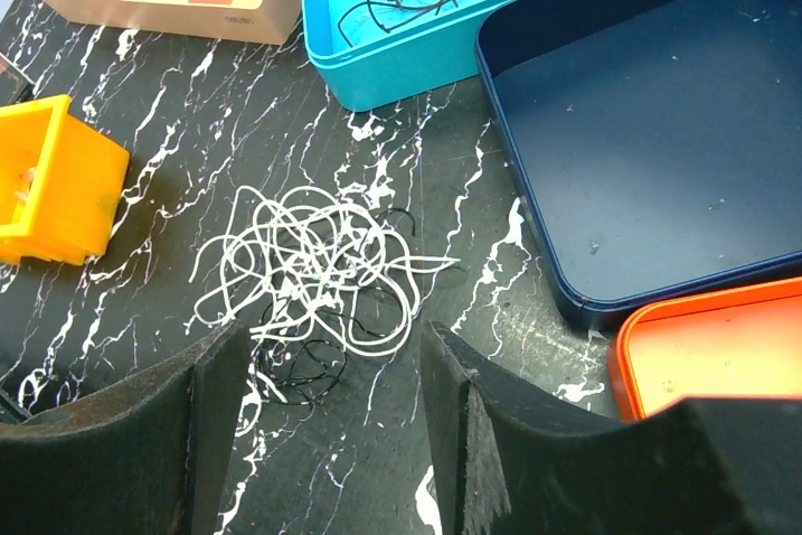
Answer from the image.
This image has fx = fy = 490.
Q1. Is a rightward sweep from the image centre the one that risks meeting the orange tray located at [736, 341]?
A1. Yes.

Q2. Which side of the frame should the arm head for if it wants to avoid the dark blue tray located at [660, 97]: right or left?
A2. Left.

